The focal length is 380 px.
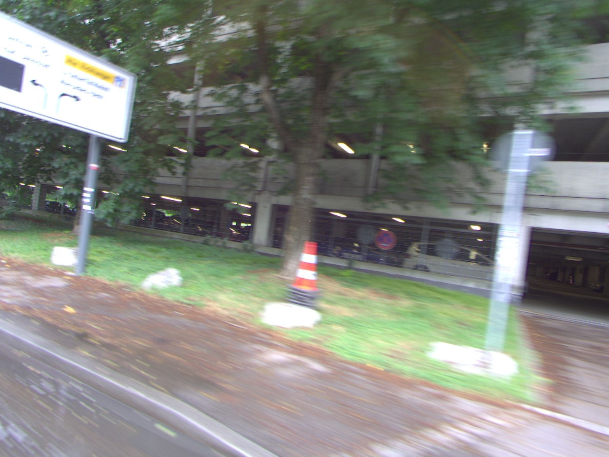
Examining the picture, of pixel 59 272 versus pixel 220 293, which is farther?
pixel 59 272

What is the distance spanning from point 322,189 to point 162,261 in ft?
18.6

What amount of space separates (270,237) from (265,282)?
244 inches

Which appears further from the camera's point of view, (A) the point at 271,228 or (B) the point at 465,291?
(A) the point at 271,228

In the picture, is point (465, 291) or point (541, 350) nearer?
point (541, 350)

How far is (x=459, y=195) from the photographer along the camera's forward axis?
944 centimetres

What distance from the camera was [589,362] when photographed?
5.95 metres

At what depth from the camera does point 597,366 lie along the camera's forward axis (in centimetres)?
569

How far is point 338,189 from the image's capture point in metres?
12.5

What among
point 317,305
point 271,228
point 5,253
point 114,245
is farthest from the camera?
point 271,228

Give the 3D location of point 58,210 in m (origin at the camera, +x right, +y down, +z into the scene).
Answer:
(-13.58, -0.96, 20.03)

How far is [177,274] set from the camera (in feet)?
23.0

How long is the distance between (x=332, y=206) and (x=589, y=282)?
39.7 m

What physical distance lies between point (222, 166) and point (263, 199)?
2.35 meters

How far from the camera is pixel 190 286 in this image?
7045mm

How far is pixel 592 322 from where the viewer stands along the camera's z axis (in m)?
9.74

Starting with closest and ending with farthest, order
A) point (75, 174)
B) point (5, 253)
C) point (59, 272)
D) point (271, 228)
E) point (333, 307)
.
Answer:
1. point (333, 307)
2. point (59, 272)
3. point (5, 253)
4. point (75, 174)
5. point (271, 228)

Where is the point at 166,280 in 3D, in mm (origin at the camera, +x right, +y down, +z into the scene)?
(-2560, 929, 6784)

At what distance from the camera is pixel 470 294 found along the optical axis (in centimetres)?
1008

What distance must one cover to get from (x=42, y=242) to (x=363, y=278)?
9.02 metres

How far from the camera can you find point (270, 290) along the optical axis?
7.26m

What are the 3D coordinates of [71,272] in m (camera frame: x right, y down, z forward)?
(-4.80, 0.87, 7.47)

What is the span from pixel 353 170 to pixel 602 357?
7824mm
